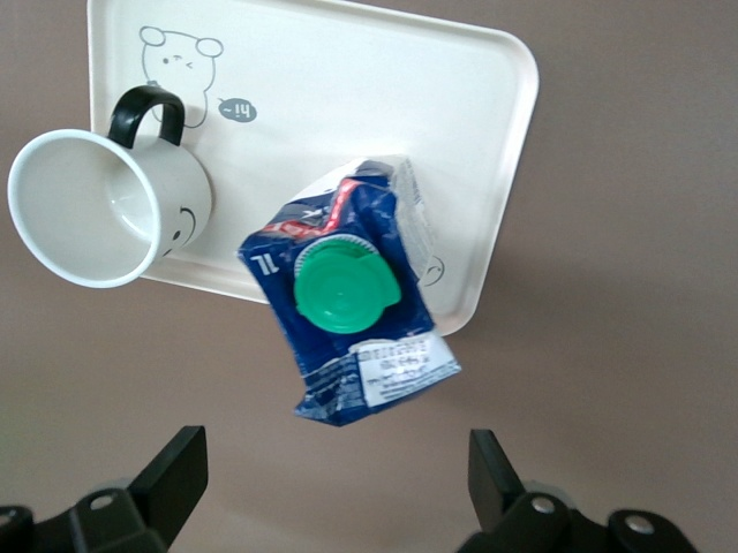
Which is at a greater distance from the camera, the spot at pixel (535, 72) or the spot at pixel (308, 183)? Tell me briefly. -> The spot at pixel (308, 183) is the farther one.
